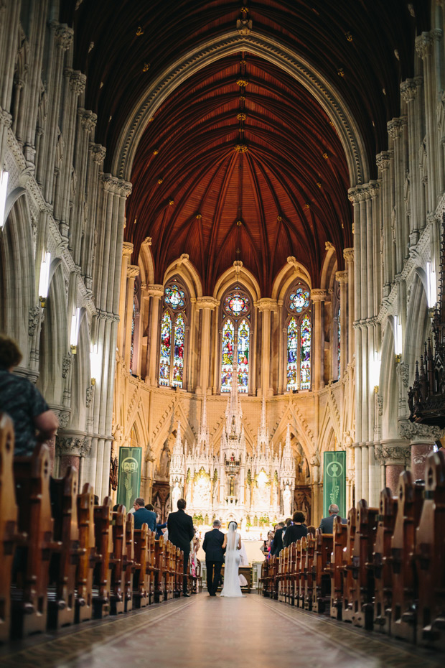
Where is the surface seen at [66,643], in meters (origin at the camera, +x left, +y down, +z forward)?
(1.00, 1.99, 5.11)

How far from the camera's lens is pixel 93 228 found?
2436cm

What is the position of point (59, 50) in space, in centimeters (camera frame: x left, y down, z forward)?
(391, -681, 1916)

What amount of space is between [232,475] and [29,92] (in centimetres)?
1936

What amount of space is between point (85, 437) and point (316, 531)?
12.6 metres

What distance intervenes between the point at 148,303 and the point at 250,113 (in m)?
9.90

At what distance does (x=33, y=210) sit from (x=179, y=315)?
22.6 m

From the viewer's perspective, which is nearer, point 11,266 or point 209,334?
point 11,266

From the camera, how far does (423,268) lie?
732 inches

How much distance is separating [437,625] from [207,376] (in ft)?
108

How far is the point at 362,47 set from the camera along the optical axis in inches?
984

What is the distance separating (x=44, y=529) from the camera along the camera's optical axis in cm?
546

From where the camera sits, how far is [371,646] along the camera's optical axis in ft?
18.7

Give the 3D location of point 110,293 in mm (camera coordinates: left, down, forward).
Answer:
(3705, -1338, 26266)

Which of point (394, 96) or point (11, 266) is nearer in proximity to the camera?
point (11, 266)

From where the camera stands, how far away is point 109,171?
26.9 metres

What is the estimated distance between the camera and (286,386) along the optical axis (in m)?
38.0

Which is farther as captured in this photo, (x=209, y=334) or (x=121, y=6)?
(x=209, y=334)

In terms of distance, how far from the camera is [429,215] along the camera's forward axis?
17.4 metres

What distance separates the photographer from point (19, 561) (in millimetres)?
5613

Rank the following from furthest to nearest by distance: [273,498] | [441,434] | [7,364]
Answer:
[273,498]
[441,434]
[7,364]

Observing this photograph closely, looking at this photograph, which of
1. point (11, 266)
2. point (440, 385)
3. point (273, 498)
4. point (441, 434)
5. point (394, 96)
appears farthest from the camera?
point (273, 498)

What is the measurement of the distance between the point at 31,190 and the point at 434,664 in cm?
1346
